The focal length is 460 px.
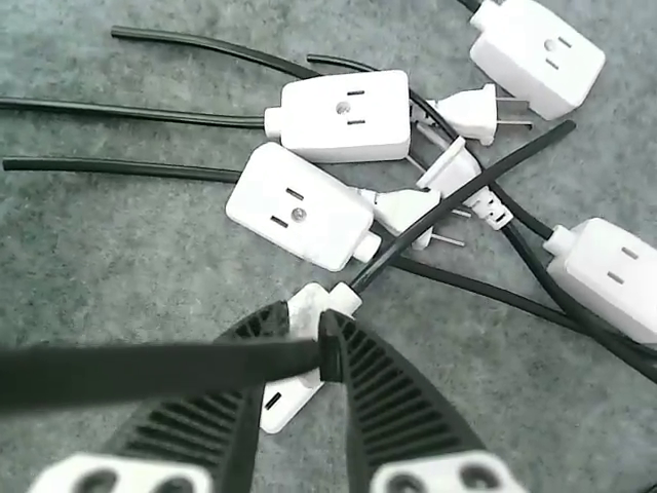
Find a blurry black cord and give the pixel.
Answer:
(122,372)

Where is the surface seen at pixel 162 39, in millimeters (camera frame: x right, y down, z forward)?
(-66, -83, 192)

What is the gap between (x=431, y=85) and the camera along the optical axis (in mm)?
197

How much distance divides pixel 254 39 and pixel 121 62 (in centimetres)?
5.5

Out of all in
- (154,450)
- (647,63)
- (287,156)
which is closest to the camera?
(154,450)

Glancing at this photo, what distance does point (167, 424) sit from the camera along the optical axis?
0.086 metres

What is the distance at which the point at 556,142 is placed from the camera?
0.197 metres

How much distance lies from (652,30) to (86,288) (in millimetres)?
265

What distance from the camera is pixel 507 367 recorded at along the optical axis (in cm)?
18.3

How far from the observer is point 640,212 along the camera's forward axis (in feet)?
0.639

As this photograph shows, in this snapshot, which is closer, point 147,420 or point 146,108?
point 147,420

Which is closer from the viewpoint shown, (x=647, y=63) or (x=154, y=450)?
(x=154, y=450)

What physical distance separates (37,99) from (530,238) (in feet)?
0.668

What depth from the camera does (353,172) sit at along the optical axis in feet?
0.616

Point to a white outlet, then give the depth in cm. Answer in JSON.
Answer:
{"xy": [286, 400], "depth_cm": 16.2}

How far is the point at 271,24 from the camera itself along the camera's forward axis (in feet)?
0.648

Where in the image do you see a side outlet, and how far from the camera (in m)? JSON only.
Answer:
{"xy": [605, 267], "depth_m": 0.170}

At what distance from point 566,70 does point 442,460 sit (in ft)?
0.529

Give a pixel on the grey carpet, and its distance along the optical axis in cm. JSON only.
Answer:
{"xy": [122, 267], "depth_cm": 17.9}

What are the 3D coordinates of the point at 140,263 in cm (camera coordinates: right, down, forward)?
(-7.1, 0.8, 18.0)

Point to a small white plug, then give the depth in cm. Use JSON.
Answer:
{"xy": [331, 299], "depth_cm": 16.1}

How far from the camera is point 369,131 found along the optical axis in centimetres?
16.5
